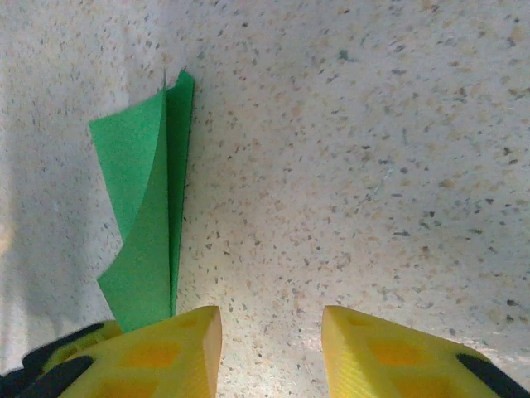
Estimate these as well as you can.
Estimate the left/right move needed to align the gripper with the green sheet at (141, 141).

0.073m to the left

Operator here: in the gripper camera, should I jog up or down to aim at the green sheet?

up

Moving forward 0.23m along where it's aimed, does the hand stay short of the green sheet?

no

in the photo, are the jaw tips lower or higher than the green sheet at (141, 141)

lower

